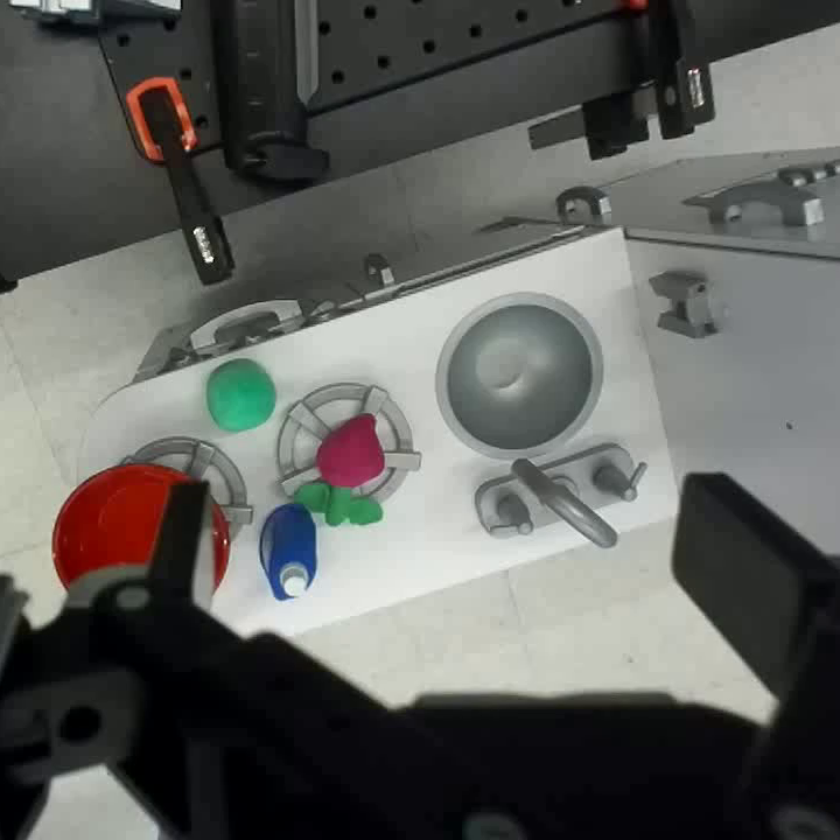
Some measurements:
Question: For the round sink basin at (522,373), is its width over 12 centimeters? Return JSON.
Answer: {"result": true}

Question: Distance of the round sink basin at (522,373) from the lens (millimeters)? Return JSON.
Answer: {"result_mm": 890}

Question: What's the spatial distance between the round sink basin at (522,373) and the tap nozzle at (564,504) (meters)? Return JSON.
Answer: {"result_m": 0.184}

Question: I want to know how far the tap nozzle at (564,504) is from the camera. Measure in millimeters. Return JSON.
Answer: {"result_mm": 753}

